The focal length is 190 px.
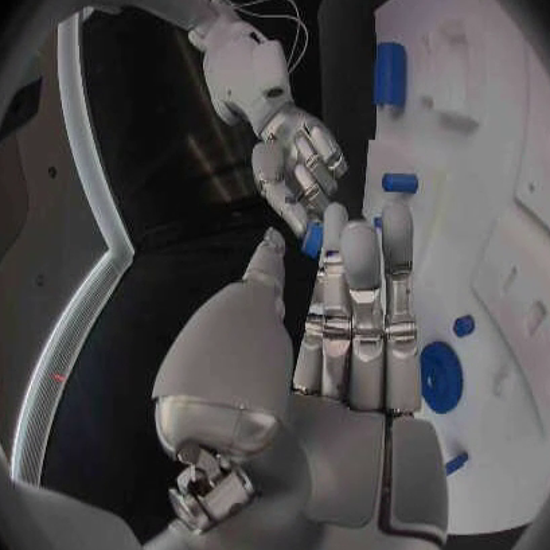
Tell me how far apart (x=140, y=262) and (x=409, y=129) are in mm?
1843

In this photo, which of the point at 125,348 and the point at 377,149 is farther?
the point at 125,348

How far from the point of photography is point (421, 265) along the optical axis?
0.541 ft

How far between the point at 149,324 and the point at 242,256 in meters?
0.665

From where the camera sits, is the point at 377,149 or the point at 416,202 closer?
the point at 416,202

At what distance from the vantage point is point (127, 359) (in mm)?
781

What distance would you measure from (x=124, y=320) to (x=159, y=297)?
29.7 cm

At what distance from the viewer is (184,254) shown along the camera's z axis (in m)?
1.307

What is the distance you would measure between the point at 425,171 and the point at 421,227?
4.7 cm

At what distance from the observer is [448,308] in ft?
0.409

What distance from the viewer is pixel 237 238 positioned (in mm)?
1301

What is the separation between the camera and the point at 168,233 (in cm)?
136.1

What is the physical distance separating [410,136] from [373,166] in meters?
0.086

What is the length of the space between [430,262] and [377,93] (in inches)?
6.82

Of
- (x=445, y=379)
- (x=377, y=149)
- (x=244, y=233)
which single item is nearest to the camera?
(x=445, y=379)

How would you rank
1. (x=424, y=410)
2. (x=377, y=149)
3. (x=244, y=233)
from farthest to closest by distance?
(x=244, y=233) > (x=377, y=149) > (x=424, y=410)

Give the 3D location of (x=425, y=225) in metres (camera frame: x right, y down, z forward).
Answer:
(0.150, -0.043, 0.144)

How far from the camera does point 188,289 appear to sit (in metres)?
1.056

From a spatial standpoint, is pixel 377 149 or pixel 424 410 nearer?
pixel 424 410

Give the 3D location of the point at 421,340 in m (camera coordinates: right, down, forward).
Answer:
(0.172, 0.061, 0.167)

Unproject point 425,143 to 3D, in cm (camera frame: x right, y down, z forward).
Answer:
(15.1, -11.2, 13.0)

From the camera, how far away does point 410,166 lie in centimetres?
15.1

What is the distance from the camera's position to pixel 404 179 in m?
0.146
